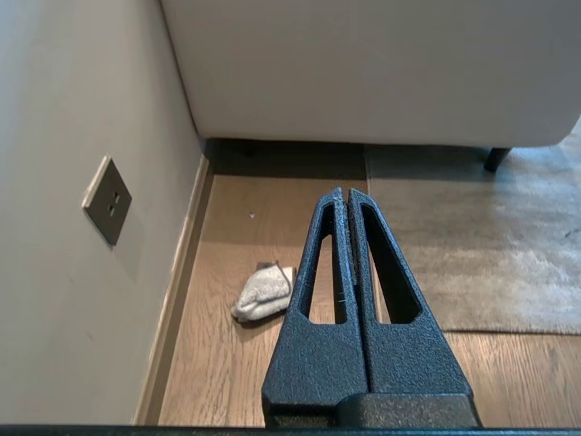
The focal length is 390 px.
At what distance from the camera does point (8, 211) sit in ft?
1.158

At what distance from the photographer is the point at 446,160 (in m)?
1.055

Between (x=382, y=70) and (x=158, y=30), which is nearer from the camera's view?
(x=158, y=30)

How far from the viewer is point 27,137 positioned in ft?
1.231

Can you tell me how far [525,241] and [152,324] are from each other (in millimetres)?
825

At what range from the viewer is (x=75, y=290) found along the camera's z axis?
0.460 meters

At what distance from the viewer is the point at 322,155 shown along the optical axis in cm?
108.1

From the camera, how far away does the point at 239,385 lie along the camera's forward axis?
0.730 m

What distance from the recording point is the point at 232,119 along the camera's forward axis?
869 mm

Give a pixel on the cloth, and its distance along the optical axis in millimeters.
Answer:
(263, 292), 756 millimeters

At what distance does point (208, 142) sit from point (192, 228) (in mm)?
253

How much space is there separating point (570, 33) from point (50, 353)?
913 millimetres

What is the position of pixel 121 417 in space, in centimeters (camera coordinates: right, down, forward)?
(-25.1, 29.8, 59.5)

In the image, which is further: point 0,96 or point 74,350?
point 74,350

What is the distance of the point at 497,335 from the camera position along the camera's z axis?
30.37 inches

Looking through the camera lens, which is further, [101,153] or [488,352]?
[488,352]

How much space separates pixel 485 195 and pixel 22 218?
96.0 centimetres

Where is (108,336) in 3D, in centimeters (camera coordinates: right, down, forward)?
(-24.6, 16.1, 54.4)
